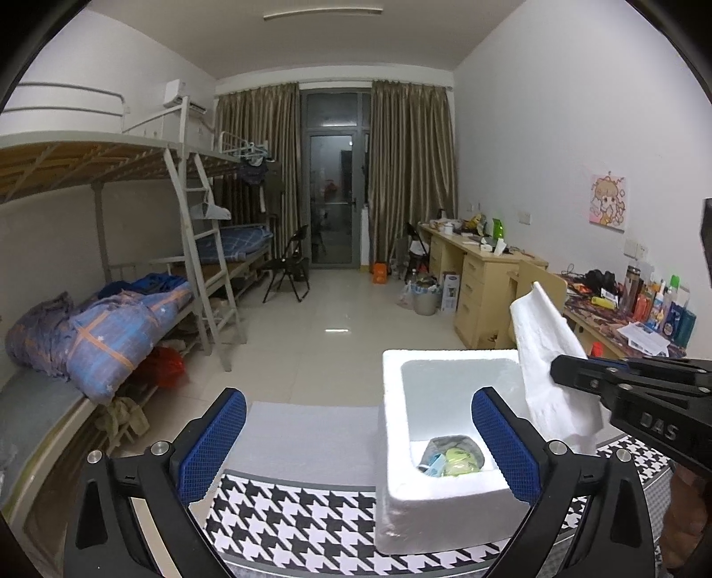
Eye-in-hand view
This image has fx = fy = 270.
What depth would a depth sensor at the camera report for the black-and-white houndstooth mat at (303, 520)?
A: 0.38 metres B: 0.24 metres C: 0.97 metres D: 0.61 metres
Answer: B
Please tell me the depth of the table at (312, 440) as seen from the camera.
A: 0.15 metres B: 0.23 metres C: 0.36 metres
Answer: C
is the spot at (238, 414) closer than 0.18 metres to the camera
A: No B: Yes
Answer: B
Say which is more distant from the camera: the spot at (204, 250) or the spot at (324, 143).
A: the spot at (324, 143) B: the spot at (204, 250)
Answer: A
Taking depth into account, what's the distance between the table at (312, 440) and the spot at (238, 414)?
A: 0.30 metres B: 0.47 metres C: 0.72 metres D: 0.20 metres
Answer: A
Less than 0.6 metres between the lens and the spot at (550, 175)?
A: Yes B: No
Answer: B
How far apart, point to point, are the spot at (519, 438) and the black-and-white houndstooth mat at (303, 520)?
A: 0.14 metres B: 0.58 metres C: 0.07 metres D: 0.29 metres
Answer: D
